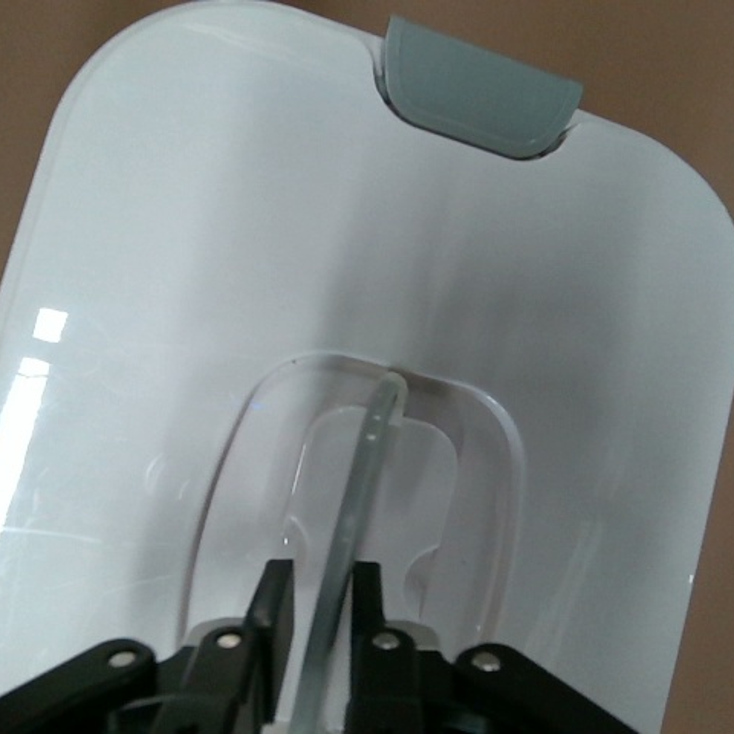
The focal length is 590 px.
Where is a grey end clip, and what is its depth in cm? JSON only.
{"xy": [465, 92], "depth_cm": 21.9}
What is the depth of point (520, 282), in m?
0.222
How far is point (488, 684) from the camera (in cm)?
10.3
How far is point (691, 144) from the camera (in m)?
0.372
